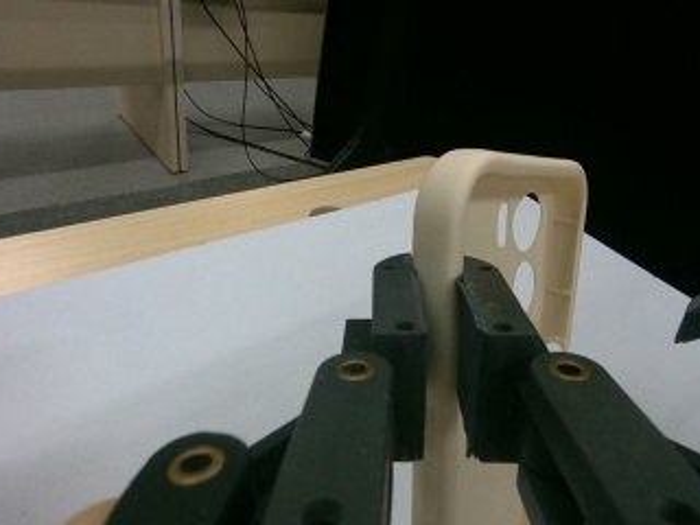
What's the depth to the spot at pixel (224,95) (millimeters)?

Approximately 2274 mm.

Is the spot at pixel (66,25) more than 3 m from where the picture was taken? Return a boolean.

False

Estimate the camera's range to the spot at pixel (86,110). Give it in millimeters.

2039 mm, roughly.

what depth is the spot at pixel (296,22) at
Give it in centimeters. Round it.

167 cm from the camera.

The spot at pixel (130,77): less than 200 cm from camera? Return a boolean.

True

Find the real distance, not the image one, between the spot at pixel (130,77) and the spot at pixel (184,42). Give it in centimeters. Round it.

I get 20 cm.

